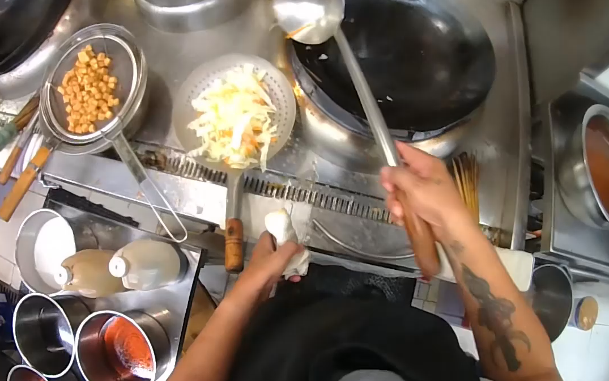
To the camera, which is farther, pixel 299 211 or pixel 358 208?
pixel 358 208

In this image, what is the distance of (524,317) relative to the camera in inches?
12.66

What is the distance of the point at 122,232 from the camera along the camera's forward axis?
72.2 centimetres

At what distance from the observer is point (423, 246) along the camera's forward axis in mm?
374

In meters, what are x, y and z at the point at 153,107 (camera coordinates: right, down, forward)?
(-0.404, -0.225, 0.853)

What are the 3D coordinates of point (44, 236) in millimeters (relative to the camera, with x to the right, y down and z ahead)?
(-548, 93, 580)

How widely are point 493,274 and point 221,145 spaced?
56.5 cm

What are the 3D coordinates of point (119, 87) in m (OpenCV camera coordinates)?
(-0.404, -0.229, 0.663)

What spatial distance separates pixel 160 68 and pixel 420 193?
31.90 inches

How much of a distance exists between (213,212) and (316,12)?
452mm

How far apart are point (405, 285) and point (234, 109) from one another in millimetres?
1101

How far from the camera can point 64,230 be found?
1.852 ft

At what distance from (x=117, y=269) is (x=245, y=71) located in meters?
0.49

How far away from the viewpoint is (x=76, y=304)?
2.013 feet

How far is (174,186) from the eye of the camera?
2.352 feet

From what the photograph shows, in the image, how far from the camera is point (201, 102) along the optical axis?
2.395 feet

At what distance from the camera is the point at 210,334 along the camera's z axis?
455 millimetres

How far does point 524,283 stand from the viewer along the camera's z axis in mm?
684

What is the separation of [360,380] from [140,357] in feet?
1.77
